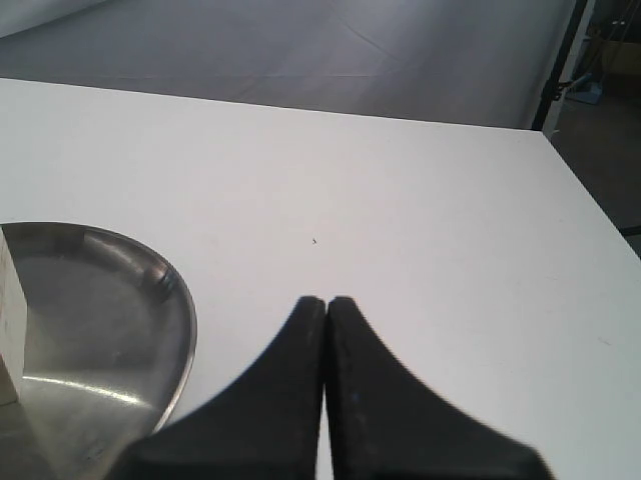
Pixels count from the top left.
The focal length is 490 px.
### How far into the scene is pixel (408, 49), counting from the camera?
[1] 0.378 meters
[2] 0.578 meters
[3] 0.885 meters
3

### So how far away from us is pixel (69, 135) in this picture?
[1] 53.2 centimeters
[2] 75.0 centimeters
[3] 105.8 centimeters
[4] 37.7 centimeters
1

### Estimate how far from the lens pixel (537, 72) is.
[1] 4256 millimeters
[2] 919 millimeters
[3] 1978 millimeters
2

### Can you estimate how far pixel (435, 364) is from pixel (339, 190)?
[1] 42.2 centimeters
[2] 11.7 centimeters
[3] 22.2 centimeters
3

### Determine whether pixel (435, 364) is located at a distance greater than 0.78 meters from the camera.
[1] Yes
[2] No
2

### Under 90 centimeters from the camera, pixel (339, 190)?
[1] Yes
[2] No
1

